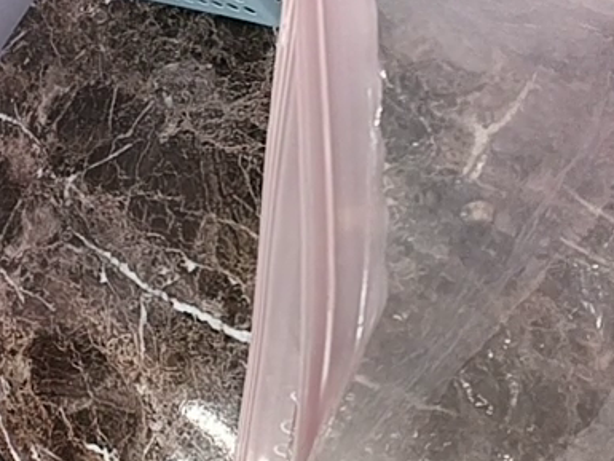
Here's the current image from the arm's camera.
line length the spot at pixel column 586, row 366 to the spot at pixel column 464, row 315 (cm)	6
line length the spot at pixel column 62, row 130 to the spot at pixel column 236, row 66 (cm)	16
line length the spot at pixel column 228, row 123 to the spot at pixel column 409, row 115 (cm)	11
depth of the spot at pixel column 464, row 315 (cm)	25
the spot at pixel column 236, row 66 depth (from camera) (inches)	14
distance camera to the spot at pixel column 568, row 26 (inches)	10
